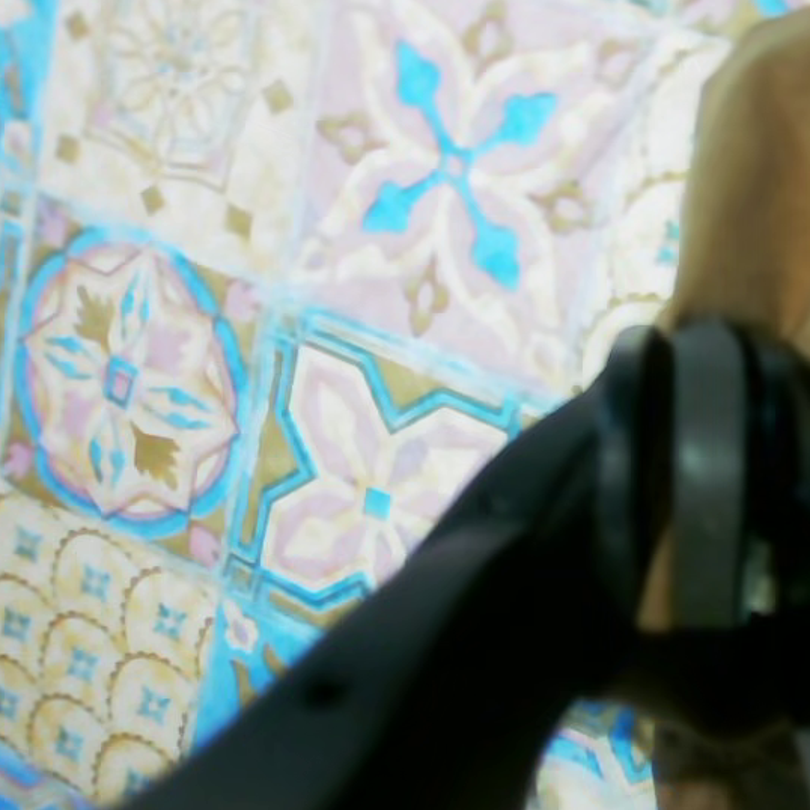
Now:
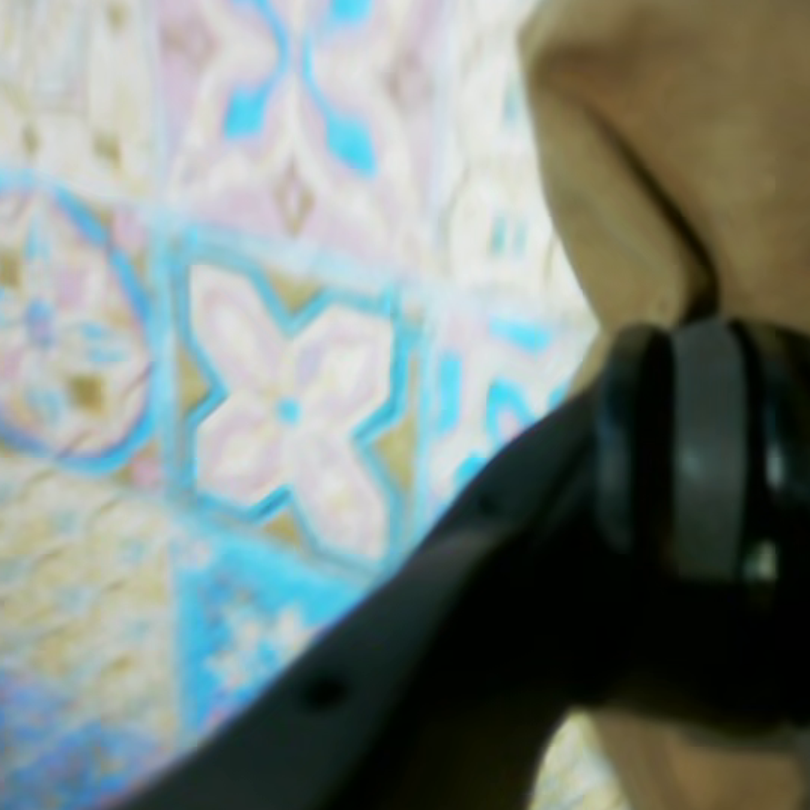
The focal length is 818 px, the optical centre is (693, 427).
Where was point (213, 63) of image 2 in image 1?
[367, 159]
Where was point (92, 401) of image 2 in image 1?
[161, 464]
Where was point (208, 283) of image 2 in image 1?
[316, 366]
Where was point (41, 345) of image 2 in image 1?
[116, 401]
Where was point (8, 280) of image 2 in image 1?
[93, 332]
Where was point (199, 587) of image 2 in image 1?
[239, 667]
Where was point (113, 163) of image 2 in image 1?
[241, 237]
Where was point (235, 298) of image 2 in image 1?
[342, 384]
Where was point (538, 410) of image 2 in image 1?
hidden
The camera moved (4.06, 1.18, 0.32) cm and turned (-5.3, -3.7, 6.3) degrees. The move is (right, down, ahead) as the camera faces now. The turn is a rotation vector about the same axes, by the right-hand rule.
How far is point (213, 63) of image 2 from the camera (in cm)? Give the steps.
Same point in image 1: (367, 159)
Lens distortion: small
Corrected for the turn = (367, 159) rotated by (5.3, 3.7, -6.3) degrees = (386, 116)
Shift in x = 386 - 213 = 173 px
Pixels from centre = 386 - 693 = -307 px
Depth = (focal length × move right - pixels from centre × move ahead) / shift = (818 × 4.06 - (-307) × 0.32) / 173 = (3321.08 - (-98.24)) / 173 = 3419.32 / 173 = 19.8 cm
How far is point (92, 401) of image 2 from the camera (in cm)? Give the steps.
Same point in image 1: (161, 464)
Lens distortion: small
Corrected for the turn = (161, 464) rotated by (5.3, 3.7, -6.3) degrees = (237, 441)
Shift in x = 237 - 92 = 145 px
Pixels from centre = 237 - 693 = -456 px
Depth = (focal length × move right - pixels from centre × move ahead) / shift = (818 × 4.06 - (-456) × 0.32) / 145 = (3321.08 - (-145.92)) / 145 = 3467 / 145 = 23.9 cm
